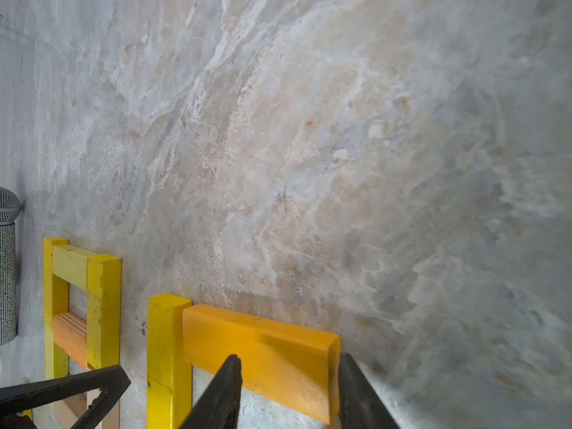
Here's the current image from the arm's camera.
* **the spot at pixel (x=302, y=151)/the spot at pixel (x=458, y=105) closer to camera:** The spot at pixel (x=458, y=105).
* **the spot at pixel (x=395, y=30) depth from viewpoint:** 4 inches.
* **the spot at pixel (x=175, y=362) camera range:** 6 inches.
